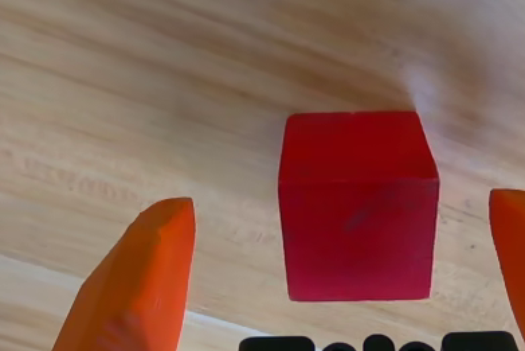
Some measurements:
Question: Can you estimate how wide the red cube seen at 357,206 actually is?
Answer: Around 39 mm, I'd say.

Question: What is the true length of the red cube seen at 357,206, not its size in pixels?
Answer: I'd put the red cube seen at 357,206 at 55 mm.

Question: depth of the red cube seen at 357,206
Answer: About 131 mm.

